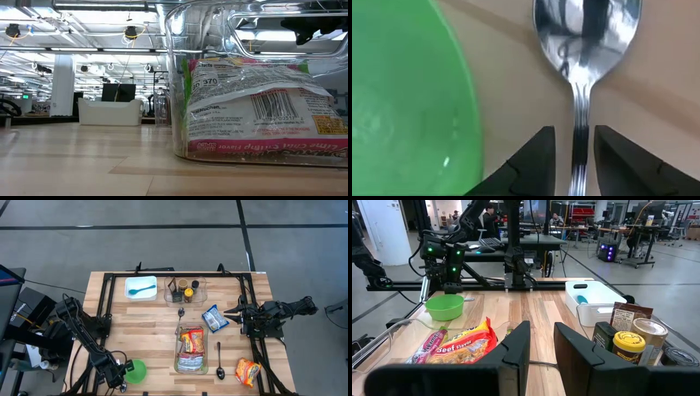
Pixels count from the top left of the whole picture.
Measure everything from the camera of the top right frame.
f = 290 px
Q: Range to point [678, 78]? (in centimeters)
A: 11.1 cm
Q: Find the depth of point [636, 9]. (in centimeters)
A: 10.2 cm
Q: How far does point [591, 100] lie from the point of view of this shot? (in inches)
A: 4.5 in
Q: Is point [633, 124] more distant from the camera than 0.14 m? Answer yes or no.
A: No
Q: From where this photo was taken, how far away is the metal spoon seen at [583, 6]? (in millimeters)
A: 103 mm
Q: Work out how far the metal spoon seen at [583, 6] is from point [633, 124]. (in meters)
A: 0.051 m
